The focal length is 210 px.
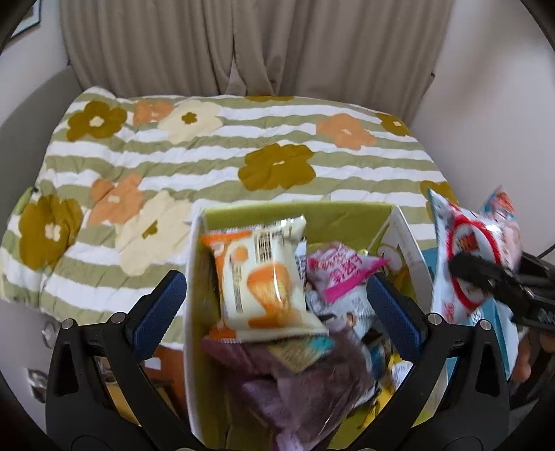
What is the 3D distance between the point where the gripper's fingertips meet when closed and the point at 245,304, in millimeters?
56

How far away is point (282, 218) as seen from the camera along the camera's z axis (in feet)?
0.82

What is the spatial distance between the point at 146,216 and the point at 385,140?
1.08m

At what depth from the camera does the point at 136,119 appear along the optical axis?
2.442 ft

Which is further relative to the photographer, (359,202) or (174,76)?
(174,76)

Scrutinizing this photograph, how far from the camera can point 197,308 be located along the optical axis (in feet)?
0.58

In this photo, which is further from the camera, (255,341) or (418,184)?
(418,184)

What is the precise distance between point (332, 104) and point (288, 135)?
421 mm

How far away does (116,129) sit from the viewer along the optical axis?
25.52 inches

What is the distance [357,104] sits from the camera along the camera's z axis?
3.669 ft

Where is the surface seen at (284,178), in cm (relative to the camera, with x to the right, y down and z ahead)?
(2.6, -12.2, 68.4)

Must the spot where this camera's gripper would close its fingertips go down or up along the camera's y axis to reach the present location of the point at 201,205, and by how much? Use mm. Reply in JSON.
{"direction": "up", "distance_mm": 66}

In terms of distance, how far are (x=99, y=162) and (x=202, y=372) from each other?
77.1 centimetres

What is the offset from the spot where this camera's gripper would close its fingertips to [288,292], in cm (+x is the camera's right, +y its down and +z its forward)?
(1.1, 2.9, 3.8)

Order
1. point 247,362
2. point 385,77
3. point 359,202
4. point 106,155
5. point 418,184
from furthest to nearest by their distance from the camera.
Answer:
point 385,77, point 418,184, point 106,155, point 359,202, point 247,362

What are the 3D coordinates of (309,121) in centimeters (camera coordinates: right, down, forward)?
(14.9, -42.8, 89.4)

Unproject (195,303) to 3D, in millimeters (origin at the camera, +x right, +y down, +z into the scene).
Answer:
(-75, 81, 174)

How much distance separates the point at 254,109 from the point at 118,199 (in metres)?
0.70

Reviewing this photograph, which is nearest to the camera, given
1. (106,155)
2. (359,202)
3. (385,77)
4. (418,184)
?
(359,202)

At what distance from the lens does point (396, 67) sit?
2.931 feet

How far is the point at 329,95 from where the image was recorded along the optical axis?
41.98 inches

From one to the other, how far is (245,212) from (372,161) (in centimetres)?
75.2

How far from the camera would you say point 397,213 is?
0.850 ft

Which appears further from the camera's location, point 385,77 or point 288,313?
point 385,77

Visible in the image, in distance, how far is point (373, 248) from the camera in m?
0.31

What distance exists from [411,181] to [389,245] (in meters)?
0.68

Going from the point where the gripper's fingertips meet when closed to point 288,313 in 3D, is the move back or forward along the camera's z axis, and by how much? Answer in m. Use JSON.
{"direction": "forward", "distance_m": 0.031}
